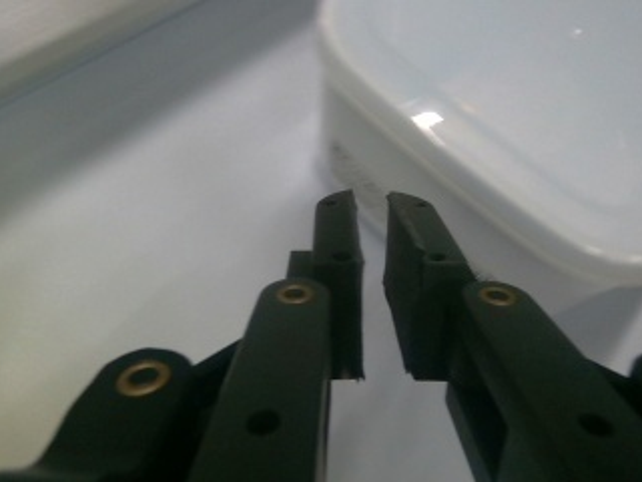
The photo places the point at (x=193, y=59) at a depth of 195 millimetres.
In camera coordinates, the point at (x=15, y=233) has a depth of 152 millimetres.
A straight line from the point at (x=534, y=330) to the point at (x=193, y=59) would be 184 millimetres long.
